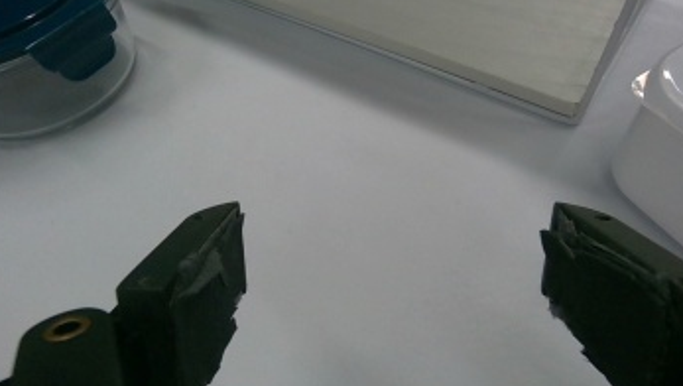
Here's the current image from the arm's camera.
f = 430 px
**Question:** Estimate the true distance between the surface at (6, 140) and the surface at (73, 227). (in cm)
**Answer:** 9.9

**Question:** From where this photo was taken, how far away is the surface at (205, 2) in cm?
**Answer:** 36.2

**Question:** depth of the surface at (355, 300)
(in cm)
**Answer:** 19.1

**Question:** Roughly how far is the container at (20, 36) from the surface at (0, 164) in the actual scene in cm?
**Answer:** 8.8

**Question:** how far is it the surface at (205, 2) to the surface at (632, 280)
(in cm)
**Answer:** 37.7

